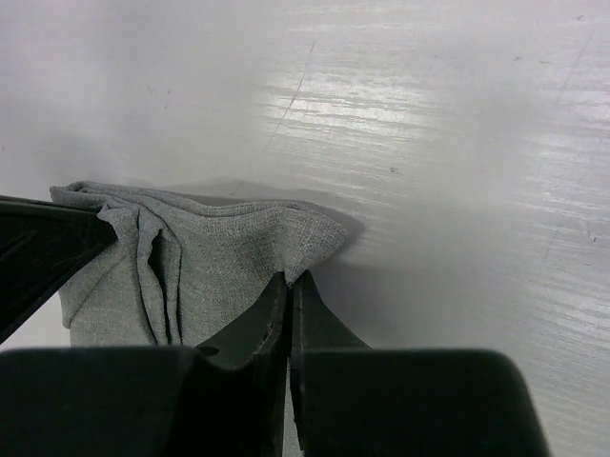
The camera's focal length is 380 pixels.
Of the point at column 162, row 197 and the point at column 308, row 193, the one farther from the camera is the point at column 162, row 197.
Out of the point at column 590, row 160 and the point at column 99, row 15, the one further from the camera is the point at column 99, row 15.
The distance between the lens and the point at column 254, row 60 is 13.7 cm.
